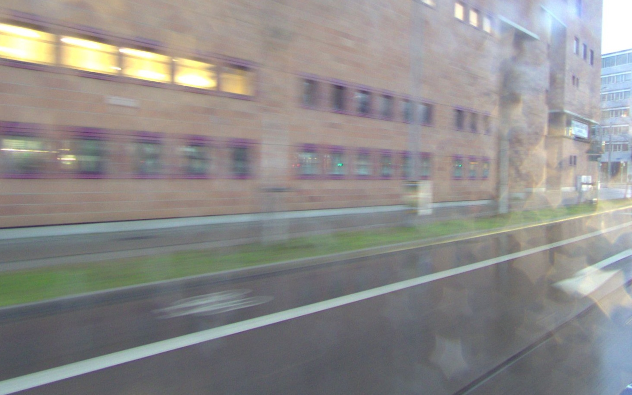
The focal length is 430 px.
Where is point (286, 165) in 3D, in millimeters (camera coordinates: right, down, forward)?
(-848, -868, 12051)

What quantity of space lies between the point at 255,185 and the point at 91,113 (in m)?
4.28

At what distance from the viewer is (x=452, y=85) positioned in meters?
17.5

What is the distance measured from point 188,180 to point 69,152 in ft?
8.64

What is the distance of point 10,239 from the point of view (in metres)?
7.70

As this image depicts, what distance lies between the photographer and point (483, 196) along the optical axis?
1973 centimetres

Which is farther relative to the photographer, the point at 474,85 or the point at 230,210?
the point at 474,85

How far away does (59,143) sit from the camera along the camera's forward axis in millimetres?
8220

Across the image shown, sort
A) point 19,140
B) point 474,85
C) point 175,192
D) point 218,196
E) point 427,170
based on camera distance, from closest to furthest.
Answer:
point 19,140 → point 175,192 → point 218,196 → point 427,170 → point 474,85

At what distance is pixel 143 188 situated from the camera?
371 inches

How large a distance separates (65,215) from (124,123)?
2192mm

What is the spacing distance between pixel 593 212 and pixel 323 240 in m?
15.0

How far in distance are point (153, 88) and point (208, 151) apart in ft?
6.58

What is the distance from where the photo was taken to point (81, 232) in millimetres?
8616

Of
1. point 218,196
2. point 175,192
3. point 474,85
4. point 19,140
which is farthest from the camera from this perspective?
point 474,85

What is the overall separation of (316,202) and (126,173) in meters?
5.62

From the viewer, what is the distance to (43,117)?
8004 millimetres

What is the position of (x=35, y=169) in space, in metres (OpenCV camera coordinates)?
(-5.39, -0.52, 7.99)

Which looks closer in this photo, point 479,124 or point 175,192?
point 175,192

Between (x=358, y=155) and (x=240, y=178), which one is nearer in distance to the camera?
(x=240, y=178)

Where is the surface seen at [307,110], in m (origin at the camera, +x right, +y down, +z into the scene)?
(-0.25, -2.46, 12.46)

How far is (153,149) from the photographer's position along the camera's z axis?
9.72 metres

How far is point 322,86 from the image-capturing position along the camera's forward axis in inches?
503
